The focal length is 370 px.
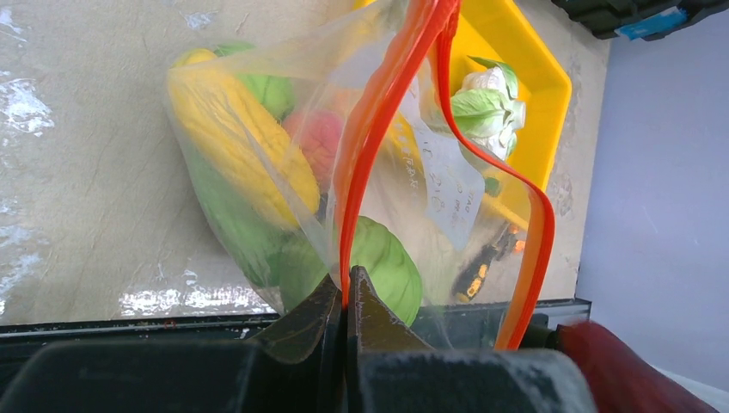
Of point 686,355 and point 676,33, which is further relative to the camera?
point 676,33

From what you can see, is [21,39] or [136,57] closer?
[21,39]

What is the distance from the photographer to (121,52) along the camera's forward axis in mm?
275

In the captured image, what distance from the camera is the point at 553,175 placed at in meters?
0.678

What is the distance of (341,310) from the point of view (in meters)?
0.099

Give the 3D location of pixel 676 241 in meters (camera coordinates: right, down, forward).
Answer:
(0.584, 0.063, 0.697)

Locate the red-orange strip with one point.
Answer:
(379, 113)

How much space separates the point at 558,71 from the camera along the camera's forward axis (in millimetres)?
540

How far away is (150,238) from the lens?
297mm

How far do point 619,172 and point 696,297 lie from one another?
0.275m

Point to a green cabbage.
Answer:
(389, 269)

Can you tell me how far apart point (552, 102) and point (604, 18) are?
0.207m

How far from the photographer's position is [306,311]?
9.3 cm

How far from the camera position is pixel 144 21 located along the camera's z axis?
0.282m

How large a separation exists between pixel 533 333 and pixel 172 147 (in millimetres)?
543

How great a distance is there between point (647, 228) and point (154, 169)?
85.8 centimetres

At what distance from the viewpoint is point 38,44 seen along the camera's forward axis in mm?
247

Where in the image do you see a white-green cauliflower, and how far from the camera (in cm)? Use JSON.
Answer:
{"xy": [486, 95], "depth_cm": 41.4}

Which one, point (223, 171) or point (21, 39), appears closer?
point (223, 171)

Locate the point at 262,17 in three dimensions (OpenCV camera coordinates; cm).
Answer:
(-9.7, -17.3, 33.7)
